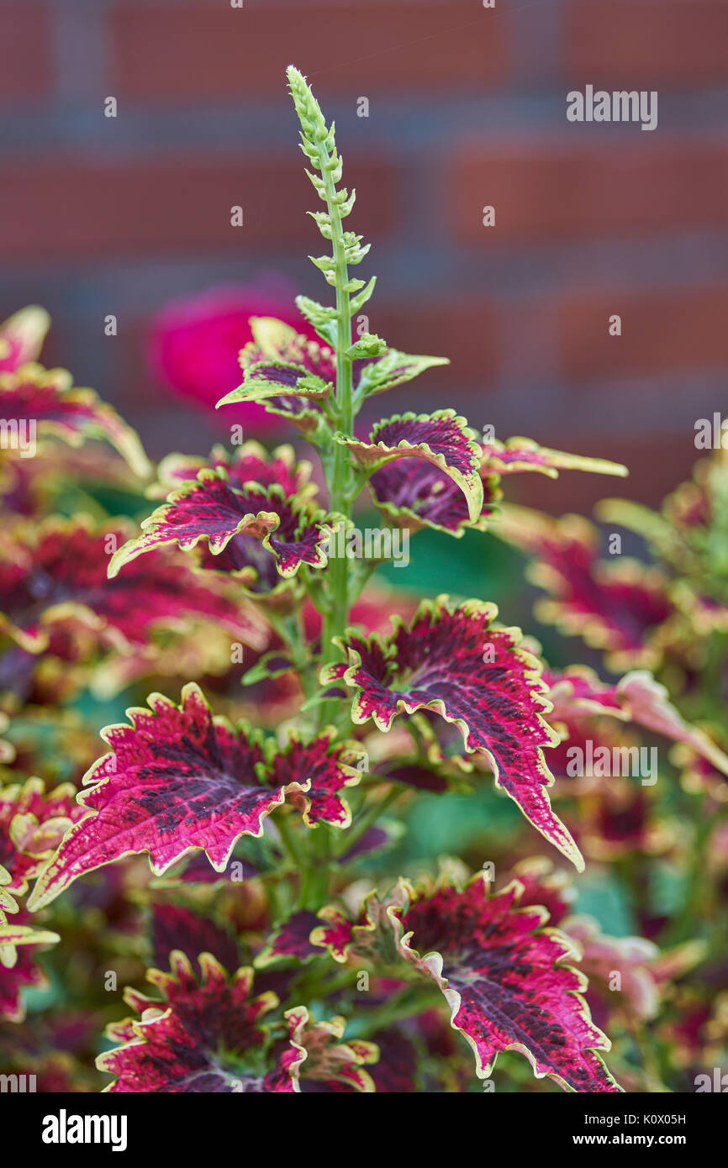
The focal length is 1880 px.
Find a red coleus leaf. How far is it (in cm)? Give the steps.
Location: (192, 790)
Opposite edges: (42, 871), (350, 748)
Size in the image = √((350 − 42)² + (871 − 748)²) = 332 px
Real size ≈ 8.0 cm
Depth = focal length × real size / size in the image = 1880 × 8.0 / 332 = 45.3 cm
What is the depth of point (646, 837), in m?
0.633
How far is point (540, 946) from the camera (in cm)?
46.7
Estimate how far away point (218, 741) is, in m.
0.471
